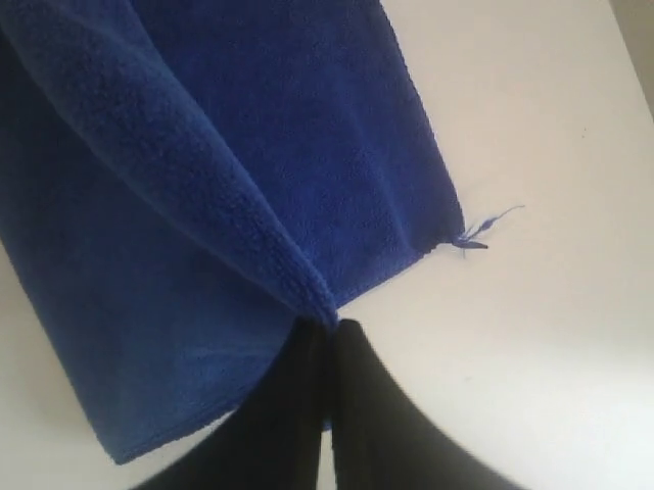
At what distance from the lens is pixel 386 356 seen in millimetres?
276

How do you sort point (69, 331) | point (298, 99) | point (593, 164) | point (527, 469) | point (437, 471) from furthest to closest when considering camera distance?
point (593, 164) → point (527, 469) → point (298, 99) → point (69, 331) → point (437, 471)

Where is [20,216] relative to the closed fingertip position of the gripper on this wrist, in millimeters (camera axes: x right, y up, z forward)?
(-113, 35, 69)

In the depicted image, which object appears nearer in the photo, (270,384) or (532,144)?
(270,384)

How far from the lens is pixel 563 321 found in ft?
1.12

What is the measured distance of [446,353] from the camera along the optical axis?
294 millimetres

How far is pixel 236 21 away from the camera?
0.795 ft

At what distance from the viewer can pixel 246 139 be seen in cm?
24.1

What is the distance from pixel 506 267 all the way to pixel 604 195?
117mm

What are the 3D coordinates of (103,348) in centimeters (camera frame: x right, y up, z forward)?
(-8.5, -4.8, 19.4)

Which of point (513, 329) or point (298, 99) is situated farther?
point (513, 329)

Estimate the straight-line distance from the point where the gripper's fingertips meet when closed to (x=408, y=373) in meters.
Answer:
0.17

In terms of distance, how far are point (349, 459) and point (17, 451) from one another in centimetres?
18.9

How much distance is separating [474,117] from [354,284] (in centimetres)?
14.5

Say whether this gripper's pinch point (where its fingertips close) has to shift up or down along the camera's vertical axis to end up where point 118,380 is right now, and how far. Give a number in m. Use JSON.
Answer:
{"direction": "down", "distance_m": 0.028}

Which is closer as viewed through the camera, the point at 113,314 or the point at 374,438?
the point at 374,438

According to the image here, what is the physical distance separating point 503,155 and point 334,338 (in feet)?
0.88

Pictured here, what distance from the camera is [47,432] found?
0.20m

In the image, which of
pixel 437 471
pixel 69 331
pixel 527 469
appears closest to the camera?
pixel 437 471

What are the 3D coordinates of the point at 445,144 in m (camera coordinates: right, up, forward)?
(0.074, 0.049, 0.312)

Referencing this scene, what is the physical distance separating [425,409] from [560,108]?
0.24 meters

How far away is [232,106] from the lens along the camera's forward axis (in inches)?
9.37

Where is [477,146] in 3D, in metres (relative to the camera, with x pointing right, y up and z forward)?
(0.098, 0.050, 0.325)

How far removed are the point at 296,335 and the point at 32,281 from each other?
13.6 centimetres

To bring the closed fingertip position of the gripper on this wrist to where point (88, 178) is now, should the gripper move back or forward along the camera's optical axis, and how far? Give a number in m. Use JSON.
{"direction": "forward", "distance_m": 0.074}

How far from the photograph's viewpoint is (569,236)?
13.95 inches

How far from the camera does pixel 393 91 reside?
28.6 cm
